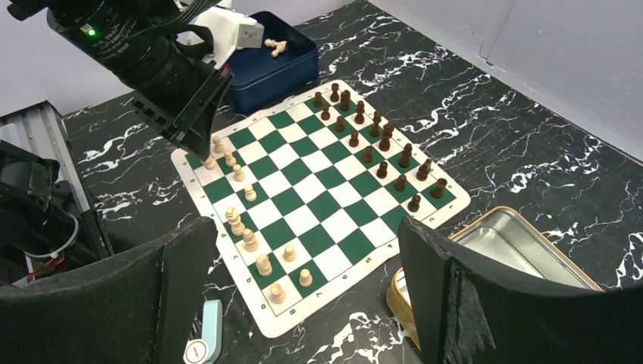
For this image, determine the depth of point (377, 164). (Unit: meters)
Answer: 0.504 meters
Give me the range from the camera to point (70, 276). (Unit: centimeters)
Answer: 7.8 centimeters
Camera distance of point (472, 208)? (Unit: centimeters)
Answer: 46.0 centimeters
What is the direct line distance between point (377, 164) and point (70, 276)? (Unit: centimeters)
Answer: 45.3 centimeters
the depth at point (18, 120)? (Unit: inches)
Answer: 22.7 inches
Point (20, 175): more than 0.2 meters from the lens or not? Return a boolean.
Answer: true
